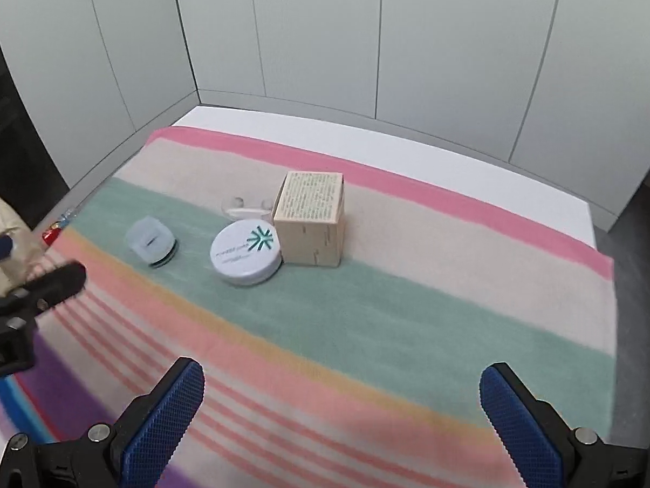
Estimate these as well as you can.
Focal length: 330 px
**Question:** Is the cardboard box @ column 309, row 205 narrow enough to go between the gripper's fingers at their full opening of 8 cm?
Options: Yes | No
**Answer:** Yes

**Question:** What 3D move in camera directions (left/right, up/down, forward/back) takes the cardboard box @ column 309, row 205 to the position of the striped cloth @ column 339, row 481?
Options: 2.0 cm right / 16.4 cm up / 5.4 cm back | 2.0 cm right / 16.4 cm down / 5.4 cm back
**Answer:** 2.0 cm right / 16.4 cm down / 5.4 cm back

